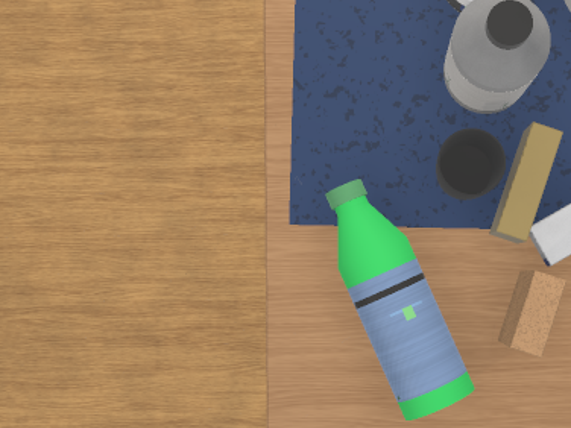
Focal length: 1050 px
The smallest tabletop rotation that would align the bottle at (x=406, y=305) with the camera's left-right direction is 66 degrees.
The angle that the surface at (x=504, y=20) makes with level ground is 0 degrees.
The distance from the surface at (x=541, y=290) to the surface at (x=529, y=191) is 7.8 cm.
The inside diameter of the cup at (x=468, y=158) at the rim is 4.7 cm.
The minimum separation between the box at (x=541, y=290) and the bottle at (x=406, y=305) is 3.3 cm.
